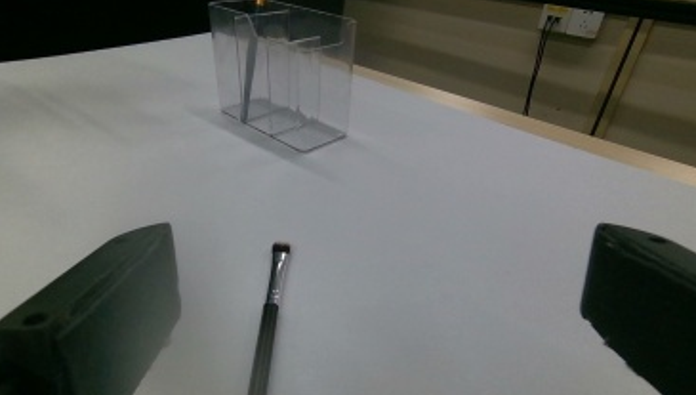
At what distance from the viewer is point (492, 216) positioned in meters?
0.291

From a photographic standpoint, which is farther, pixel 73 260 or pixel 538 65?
pixel 538 65

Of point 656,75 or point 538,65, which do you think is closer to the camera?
point 656,75

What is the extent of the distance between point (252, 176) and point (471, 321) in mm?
191

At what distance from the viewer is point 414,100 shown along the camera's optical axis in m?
0.478

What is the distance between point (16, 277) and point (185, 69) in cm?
37.2

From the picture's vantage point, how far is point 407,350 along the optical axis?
0.193 meters

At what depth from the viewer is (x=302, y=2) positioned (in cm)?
126.9

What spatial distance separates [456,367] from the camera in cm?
18.7

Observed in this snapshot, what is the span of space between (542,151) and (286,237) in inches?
10.20

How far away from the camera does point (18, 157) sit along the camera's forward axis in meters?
0.321

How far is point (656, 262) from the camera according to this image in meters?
0.072

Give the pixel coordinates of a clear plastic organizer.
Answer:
(283, 71)

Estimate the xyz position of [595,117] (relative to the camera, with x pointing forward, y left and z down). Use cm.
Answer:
(137.5, -81.4, -26.2)

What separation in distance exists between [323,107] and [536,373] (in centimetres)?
24.8

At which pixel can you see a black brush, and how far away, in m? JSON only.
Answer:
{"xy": [264, 336], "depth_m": 0.189}

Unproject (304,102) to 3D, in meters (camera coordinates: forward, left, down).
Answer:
(0.334, 0.035, -0.076)

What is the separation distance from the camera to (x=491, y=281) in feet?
0.777

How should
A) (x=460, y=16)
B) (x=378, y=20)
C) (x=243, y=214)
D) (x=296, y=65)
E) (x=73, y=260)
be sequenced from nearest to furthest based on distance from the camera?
(x=73, y=260) → (x=243, y=214) → (x=296, y=65) → (x=460, y=16) → (x=378, y=20)
